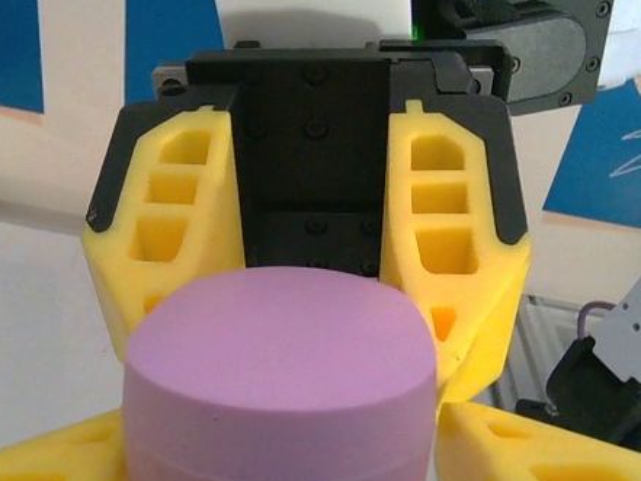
Operator: I'd like to know which is nearer the camera: the spot at pixel column 369, row 385 or the spot at pixel column 512, row 41.
1: the spot at pixel column 512, row 41
2: the spot at pixel column 369, row 385
Robot: 2
Operator: Of the spot at pixel column 535, row 201 and the spot at pixel column 351, row 407, which is a longer way from the camera?
1: the spot at pixel column 535, row 201
2: the spot at pixel column 351, row 407
Robot: 1
Operator: Is the spot at pixel column 239, row 438 more distant from the camera than 4.1 centimetres?
1: Yes
2: No
Robot: 1
Operator: Okay, the spot at pixel column 368, row 212 versus the spot at pixel column 101, row 353: which one's closer to the camera?
1: the spot at pixel column 368, row 212
2: the spot at pixel column 101, row 353
Robot: 1
Operator: How far apart, point to point, are the spot at pixel column 535, row 201 and the spot at pixel column 239, row 438?
1: 141 centimetres
2: 72 centimetres
3: 36 centimetres
Robot: 2
Operator: What's the 3D distance the spot at pixel column 369, row 385 to the spot at pixel column 512, row 41?
1: 36 centimetres
2: 18 centimetres
3: 9 centimetres
Robot: 2
